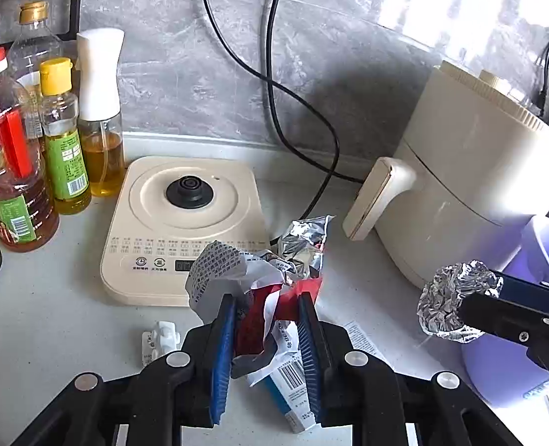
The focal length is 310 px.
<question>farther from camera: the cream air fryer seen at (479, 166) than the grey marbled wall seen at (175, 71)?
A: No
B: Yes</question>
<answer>A</answer>
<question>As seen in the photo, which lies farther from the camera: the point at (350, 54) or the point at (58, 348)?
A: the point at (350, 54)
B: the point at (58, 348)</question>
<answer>A</answer>
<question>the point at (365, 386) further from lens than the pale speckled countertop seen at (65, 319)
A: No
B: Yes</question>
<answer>A</answer>
